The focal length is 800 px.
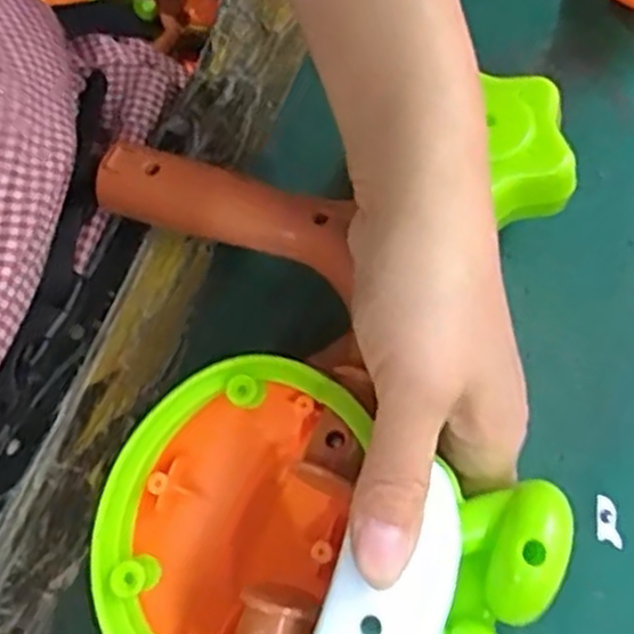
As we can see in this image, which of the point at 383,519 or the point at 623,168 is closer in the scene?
the point at 383,519

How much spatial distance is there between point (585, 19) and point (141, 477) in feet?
0.89

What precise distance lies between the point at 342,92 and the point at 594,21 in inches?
6.58

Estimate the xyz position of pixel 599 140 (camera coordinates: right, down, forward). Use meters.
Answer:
(0.122, -0.076, 0.332)

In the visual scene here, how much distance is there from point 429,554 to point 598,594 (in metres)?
0.09

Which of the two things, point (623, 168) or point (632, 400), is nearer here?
point (632, 400)

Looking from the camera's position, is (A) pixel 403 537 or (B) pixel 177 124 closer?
(A) pixel 403 537

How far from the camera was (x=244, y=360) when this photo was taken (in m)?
0.27

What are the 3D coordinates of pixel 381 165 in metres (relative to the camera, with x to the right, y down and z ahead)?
(0.019, -0.044, 0.231)

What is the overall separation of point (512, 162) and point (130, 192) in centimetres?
14.3

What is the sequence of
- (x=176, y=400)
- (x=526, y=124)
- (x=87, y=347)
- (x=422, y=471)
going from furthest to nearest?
(x=87, y=347) > (x=526, y=124) > (x=176, y=400) > (x=422, y=471)

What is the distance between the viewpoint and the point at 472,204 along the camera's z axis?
22.7cm

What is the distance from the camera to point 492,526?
0.787 ft

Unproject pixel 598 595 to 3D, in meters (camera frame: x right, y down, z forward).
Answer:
(0.098, 0.095, 0.285)

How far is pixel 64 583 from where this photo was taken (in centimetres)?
30.3

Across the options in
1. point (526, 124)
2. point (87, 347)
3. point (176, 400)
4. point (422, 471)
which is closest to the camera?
point (422, 471)

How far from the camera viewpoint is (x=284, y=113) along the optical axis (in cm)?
35.0

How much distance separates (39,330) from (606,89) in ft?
0.83

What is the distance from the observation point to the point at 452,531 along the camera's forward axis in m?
0.24

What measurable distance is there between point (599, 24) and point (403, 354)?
0.734 ft

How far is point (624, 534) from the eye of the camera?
28.9 cm

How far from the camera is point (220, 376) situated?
10.42 inches

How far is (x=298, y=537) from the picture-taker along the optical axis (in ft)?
0.96
